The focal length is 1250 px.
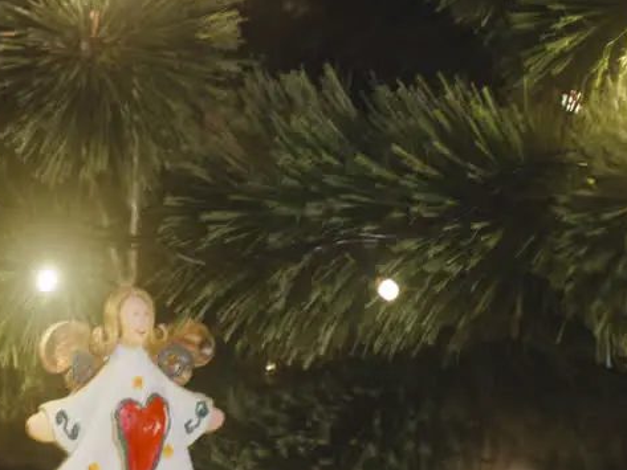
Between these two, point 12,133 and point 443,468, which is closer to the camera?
point 12,133

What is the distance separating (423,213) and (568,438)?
16 cm

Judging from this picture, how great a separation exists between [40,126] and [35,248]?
7 cm

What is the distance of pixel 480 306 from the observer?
0.46 metres

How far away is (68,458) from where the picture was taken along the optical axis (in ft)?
1.50

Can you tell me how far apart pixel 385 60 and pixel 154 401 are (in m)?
0.22

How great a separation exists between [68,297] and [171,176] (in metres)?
0.06

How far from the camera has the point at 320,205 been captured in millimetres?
441

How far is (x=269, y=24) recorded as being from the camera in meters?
0.61

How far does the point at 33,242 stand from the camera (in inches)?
19.1

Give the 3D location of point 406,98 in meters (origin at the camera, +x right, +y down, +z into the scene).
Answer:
(0.03, -0.05, 0.46)

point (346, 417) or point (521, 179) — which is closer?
point (521, 179)

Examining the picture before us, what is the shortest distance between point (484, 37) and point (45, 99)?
0.60 feet

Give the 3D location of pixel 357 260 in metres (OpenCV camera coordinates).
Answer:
(0.02, 0.01, 0.46)

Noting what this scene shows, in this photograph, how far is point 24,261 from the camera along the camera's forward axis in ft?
1.57

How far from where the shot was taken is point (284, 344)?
0.47 metres

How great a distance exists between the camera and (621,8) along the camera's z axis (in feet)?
1.47

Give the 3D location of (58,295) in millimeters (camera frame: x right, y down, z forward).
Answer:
(-100, 24, 484)

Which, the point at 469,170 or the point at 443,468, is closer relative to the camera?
the point at 469,170

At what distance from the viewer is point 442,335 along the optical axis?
0.56 metres

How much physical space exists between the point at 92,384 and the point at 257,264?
0.26 ft
